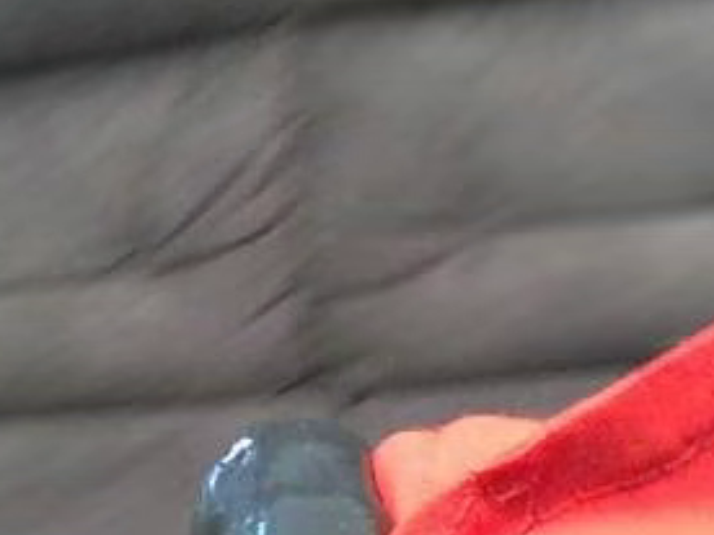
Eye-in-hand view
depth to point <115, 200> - 35.7 inches.
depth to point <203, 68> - 35.7 inches.
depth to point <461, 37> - 33.9 inches.
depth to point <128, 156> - 35.6 inches.
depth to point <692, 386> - 2.7 inches.
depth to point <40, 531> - 28.8 inches.
